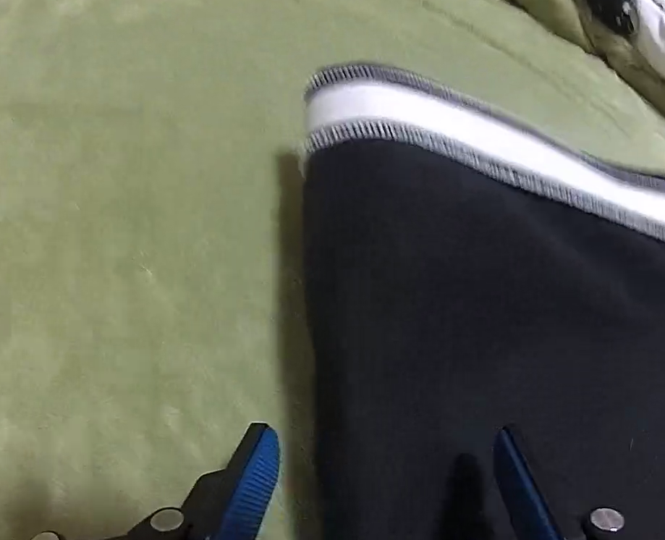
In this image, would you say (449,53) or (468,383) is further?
(449,53)

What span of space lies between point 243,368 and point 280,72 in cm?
21.5

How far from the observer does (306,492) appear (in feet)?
0.455

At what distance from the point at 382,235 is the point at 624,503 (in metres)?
0.142

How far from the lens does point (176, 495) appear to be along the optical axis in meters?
0.127

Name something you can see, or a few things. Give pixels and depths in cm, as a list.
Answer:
- green plush bedspread (68, 221): 17.9 cm

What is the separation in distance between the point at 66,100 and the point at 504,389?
0.283m

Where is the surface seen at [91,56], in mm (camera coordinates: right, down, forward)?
(-172, -153, 254)

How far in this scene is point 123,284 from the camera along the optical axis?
0.168 meters

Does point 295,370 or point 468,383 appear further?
point 295,370

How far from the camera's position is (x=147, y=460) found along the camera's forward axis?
13.1 centimetres

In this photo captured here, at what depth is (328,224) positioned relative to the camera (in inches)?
6.61

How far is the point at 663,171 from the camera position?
16.79 inches

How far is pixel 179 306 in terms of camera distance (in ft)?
0.554

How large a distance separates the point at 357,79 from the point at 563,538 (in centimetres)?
19.4

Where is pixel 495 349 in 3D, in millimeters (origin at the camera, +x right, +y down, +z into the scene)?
(59, 29, 152)

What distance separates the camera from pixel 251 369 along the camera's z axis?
161mm

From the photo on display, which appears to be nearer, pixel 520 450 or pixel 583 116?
pixel 520 450
